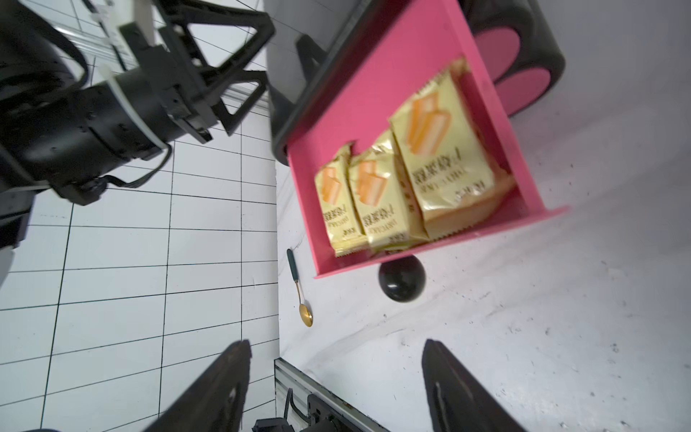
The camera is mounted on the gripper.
| fingertips to the knob | 71 mm |
